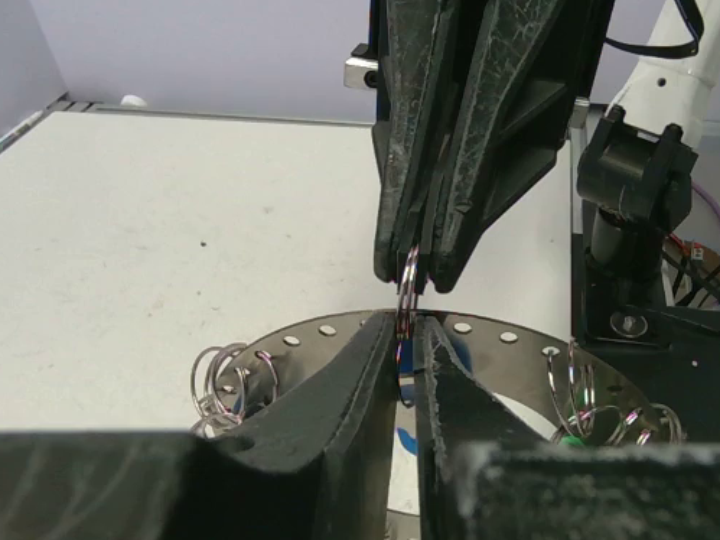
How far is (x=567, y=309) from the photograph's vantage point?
531 mm

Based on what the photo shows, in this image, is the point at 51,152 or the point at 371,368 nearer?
the point at 371,368

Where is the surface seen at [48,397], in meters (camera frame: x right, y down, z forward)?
(-0.244, 0.100, 0.521)

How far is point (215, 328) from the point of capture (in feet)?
1.834

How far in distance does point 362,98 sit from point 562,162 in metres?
0.296

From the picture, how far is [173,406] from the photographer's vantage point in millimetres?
502

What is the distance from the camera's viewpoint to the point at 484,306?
1.789 feet

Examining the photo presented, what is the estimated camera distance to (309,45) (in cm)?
82.0

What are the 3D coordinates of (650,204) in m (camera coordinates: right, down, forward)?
(0.218, -0.049, 0.447)

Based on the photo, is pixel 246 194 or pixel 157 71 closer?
pixel 246 194

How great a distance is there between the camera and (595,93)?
0.753m

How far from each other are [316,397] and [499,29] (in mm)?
95

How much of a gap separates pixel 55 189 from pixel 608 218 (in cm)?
61.1

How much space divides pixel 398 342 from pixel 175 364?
0.430m

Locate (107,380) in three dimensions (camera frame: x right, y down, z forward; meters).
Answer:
(-0.201, 0.089, 0.528)

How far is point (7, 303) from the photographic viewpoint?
612mm

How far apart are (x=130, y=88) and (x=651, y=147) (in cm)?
76.3

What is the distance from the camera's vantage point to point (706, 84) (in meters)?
0.433

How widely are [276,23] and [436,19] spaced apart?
73.0cm

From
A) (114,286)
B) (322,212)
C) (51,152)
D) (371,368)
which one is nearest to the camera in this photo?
(371,368)

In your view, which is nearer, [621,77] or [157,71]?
[621,77]

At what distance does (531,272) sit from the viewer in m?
0.570

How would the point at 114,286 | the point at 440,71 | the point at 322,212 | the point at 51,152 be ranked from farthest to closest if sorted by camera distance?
the point at 51,152, the point at 322,212, the point at 114,286, the point at 440,71
